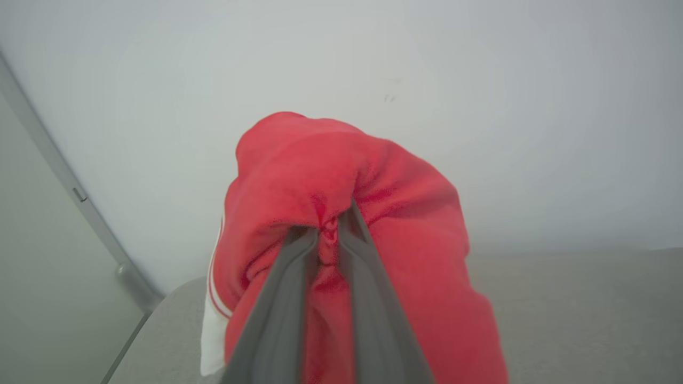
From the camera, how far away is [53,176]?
49.0 cm

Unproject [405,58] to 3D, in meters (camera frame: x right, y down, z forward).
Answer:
(0.110, -0.207, 0.429)

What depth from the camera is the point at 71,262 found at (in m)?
0.523

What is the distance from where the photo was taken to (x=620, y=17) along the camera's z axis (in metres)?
0.379

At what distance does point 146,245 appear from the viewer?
2.189ft

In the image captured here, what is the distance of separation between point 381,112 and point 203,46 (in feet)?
1.072

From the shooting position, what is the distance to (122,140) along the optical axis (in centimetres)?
52.4

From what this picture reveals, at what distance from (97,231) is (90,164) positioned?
0.517 ft

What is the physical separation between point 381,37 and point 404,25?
3.9 cm

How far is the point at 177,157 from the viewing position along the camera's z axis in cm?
53.8

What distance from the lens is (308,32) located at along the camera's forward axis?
417mm

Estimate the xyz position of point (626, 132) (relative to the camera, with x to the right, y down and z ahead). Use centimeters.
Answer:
(55.0, -9.9, 46.5)

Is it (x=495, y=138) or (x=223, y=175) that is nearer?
(x=495, y=138)

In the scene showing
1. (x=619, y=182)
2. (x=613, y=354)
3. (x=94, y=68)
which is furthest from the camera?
(x=619, y=182)

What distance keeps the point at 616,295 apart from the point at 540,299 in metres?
0.127

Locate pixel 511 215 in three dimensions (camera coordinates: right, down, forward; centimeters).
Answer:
(38.2, 7.1, 56.5)

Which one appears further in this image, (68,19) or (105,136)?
(105,136)

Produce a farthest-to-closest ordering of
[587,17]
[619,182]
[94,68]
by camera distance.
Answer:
[619,182] → [94,68] → [587,17]

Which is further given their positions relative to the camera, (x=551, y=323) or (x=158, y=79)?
(x=158, y=79)

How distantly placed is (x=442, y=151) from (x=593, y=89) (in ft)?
0.912

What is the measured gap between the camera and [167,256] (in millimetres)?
681

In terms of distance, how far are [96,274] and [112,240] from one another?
8.4cm

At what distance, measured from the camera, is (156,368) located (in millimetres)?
318
